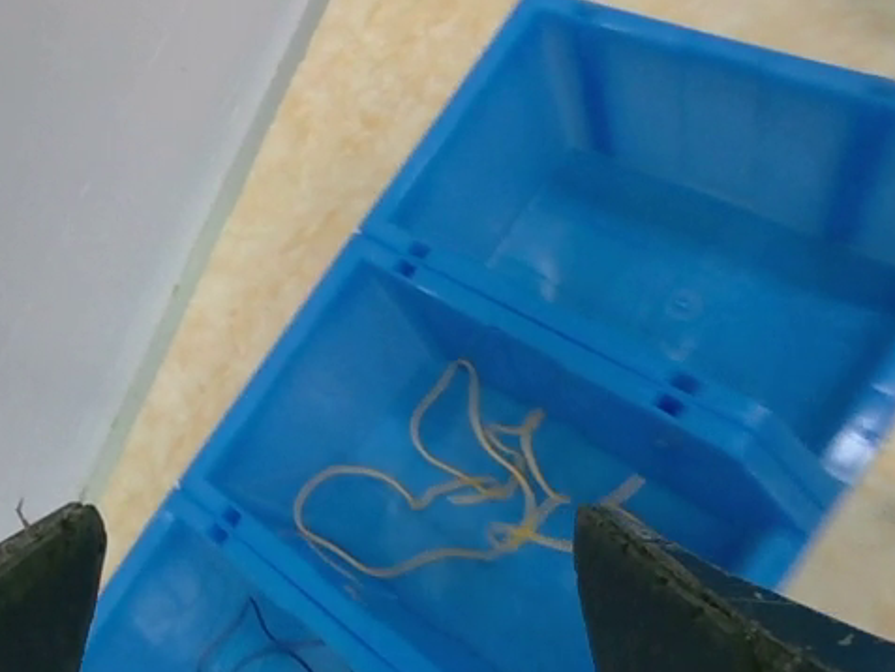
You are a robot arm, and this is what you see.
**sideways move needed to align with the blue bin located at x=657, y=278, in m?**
0.18 to the right

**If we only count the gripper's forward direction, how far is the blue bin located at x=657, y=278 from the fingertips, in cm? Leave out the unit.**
27

